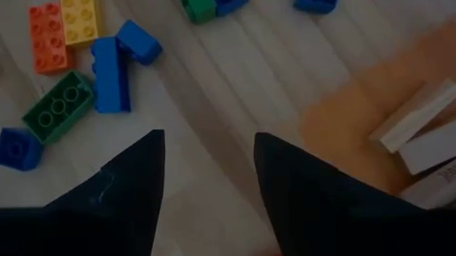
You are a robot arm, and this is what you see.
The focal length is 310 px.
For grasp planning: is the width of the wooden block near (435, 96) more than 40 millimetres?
No
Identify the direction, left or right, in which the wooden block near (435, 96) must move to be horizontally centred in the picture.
Left
